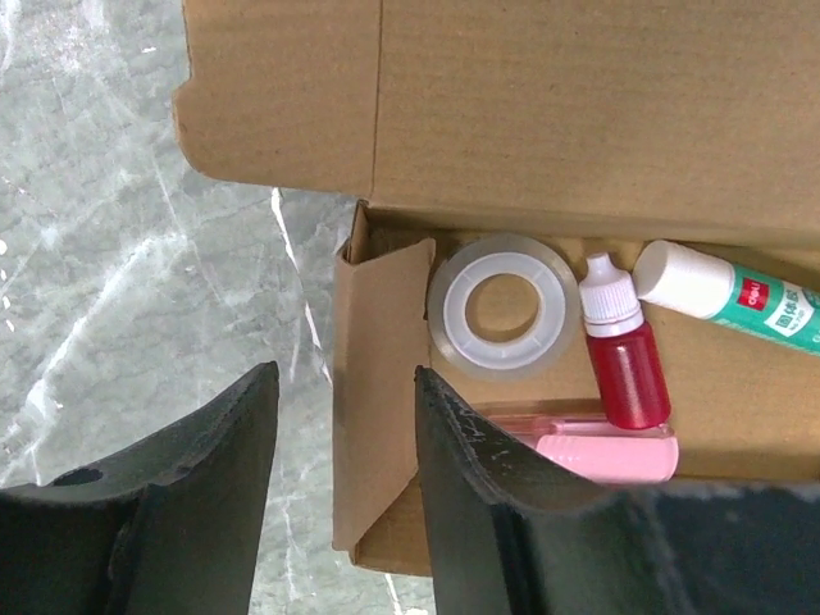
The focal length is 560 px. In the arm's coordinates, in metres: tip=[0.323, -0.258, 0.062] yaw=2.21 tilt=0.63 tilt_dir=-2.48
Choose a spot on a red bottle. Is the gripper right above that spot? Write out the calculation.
Red bottle: pixel (620, 342)
Spot straight below the gripper: (346, 375)
Gap right in the picture ≈ 0.086 m
Gap up in the picture ≈ 0.002 m
Picture right, in the arm's axes = (cos(yaw), sin(yaw)) = (cos(2.21), sin(2.21)) = (-0.597, 0.803)
Picture up, in the arm's axes = (-sin(yaw), cos(yaw)) = (-0.803, -0.597)
Move = gap right * picture right + gap up * picture up = 0.086 * (-0.597, 0.803) + 0.002 * (-0.803, -0.597) = (-0.053, 0.068) m
New position = tip + move = (0.323, -0.258) + (-0.053, 0.068) = (0.270, -0.190) m
Length of the move = sqrt((-0.053)^2 + 0.068^2) = 0.086 m
Lined up (within 0.02 m)? 0.086 >= 0.02, so no
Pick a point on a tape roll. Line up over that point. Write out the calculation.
Tape roll: pixel (500, 255)
Spot straight below the gripper: (346, 375)
Gap right in the picture ≈ 0.047 m
Gap up in the picture ≈ 0.028 m
Picture right, in the arm's axes = (cos(yaw), sin(yaw)) = (cos(2.21), sin(2.21)) = (-0.597, 0.803)
Picture up, in the arm's axes = (-sin(yaw), cos(yaw)) = (-0.803, -0.597)
Move = gap right * picture right + gap up * picture up = 0.047 * (-0.597, 0.803) + 0.028 * (-0.803, -0.597) = (-0.051, 0.021) m
New position = tip + move = (0.323, -0.258) + (-0.051, 0.021) = (0.272, -0.237) m
Length of the move = sqrt((-0.051)^2 + 0.021^2) = 0.055 m
Already lined up (within 0.02 m)? 0.055 >= 0.02, so no
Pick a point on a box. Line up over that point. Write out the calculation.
Box: pixel (595, 124)
Spot straight below the gripper: (346, 375)
Gap right in the picture ≈ 0.056 m
Gap up in the picture ≈ 0.065 m
Picture right, in the arm's axes = (cos(yaw), sin(yaw)) = (cos(2.21), sin(2.21)) = (-0.597, 0.803)
Picture up, in the arm's axes = (-sin(yaw), cos(yaw)) = (-0.803, -0.597)
Move = gap right * picture right + gap up * picture up = 0.056 * (-0.597, 0.803) + 0.065 * (-0.803, -0.597) = (-0.086, 0.006) m
New position = tip + move = (0.323, -0.258) + (-0.086, 0.006) = (0.237, -0.252) m
Length of the move = sqrt((-0.086)^2 + 0.006^2) = 0.086 m
Already lined up (within 0.02 m)? 0.086 >= 0.02, so no
